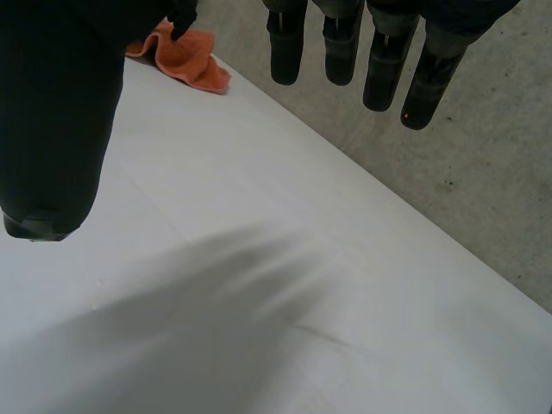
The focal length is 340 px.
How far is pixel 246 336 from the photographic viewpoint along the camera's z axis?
7.57 inches

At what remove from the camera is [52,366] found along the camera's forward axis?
0.431ft

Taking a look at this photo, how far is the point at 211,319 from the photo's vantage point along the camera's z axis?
0.190m

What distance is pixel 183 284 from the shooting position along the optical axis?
0.654 feet

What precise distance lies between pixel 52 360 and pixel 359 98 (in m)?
0.685

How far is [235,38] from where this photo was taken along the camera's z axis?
2.788 ft

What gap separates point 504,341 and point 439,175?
0.343m

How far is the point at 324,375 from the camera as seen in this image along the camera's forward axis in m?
0.198

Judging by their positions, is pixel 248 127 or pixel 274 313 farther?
pixel 248 127

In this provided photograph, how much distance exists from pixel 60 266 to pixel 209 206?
0.127 m

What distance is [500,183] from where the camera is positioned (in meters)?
0.583

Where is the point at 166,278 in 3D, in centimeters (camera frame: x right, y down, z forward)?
(-6.2, 4.3, 19.6)

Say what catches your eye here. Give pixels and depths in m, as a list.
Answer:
- white tabletop (260, 259): 0.258 m

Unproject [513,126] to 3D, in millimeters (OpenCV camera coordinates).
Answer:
(403, -131, 564)

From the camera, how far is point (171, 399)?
0.472ft

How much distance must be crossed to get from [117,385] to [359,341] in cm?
16.2

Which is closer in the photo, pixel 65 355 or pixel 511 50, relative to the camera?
pixel 65 355
